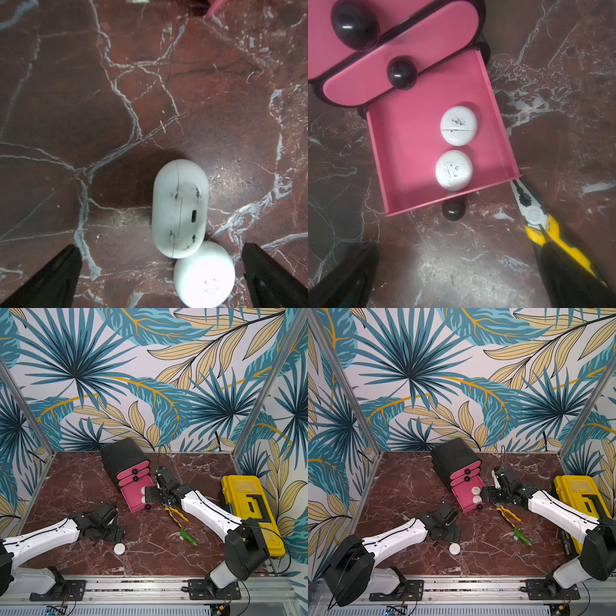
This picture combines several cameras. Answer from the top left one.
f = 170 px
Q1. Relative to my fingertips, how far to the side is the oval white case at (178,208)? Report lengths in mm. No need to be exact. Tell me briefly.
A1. 11 mm to the right, roughly.

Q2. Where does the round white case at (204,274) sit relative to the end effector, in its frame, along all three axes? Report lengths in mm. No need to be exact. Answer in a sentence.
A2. The round white case at (204,274) is 32 mm to the right, 44 mm down and 14 mm forward.

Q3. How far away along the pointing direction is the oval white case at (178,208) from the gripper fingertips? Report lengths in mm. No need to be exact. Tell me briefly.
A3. 24 mm ahead.

